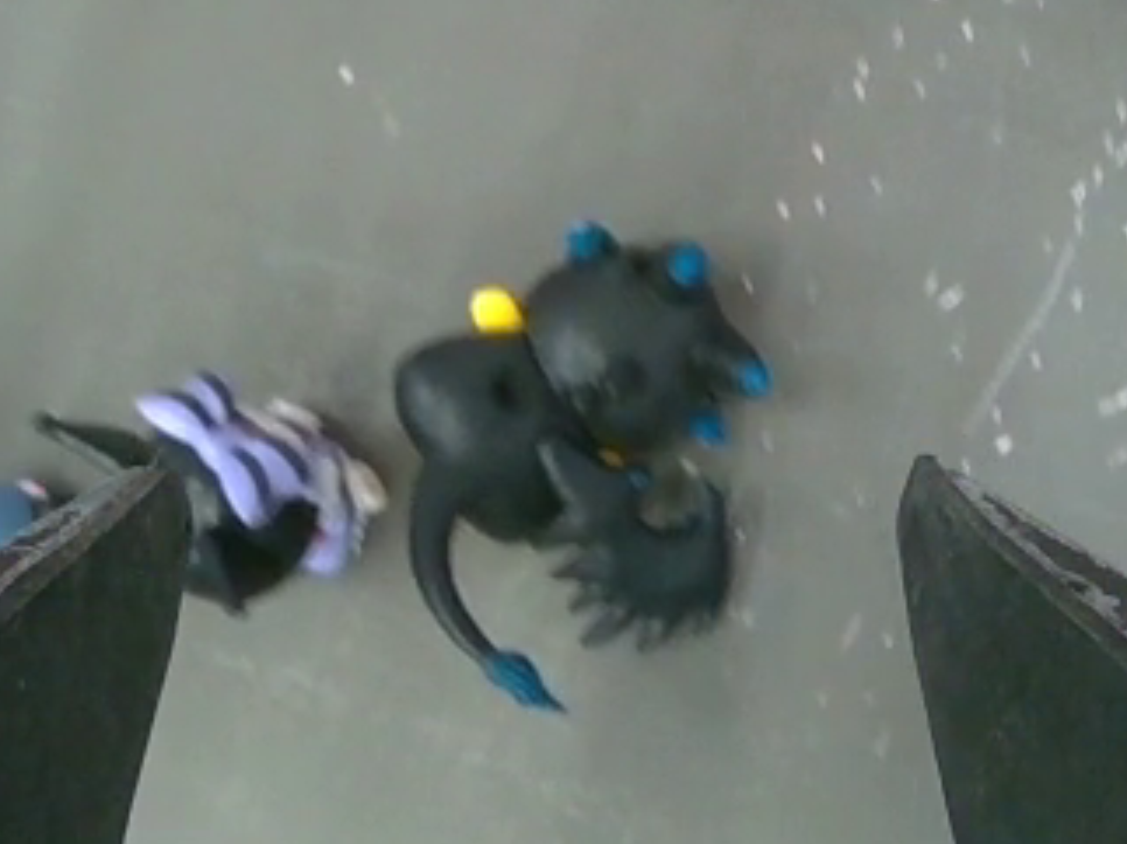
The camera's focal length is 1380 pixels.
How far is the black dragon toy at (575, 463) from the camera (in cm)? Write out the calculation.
Real size ≈ 6.7 cm
Edge pixels: (410, 559), (762, 357)
Size in pixels = √((762 − 410)² + (559 − 357)²) = 406 px
Distance = focal length × real size / size in pixels = 1380 × 6.7 / 406 = 22.8 cm
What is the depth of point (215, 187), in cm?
29.6
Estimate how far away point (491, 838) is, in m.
0.25
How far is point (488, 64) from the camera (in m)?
0.28
